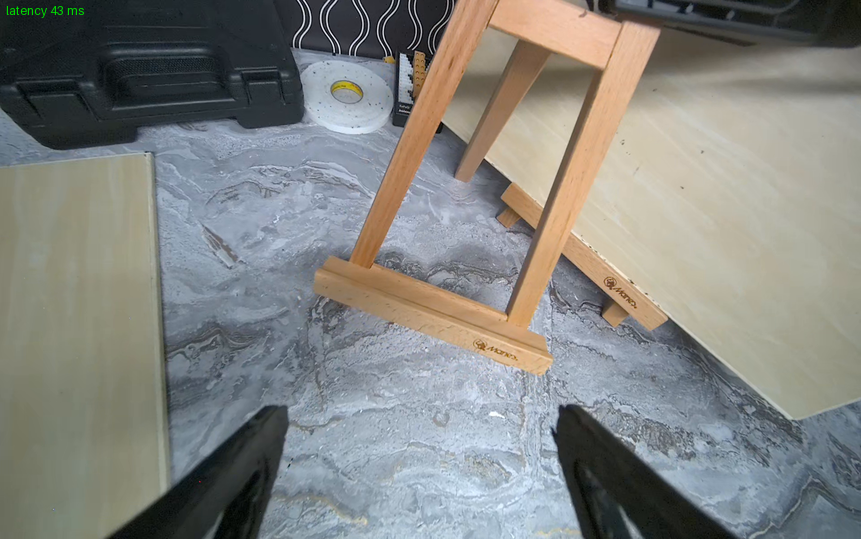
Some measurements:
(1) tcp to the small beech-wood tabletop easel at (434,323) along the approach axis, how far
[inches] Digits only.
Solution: 4.8
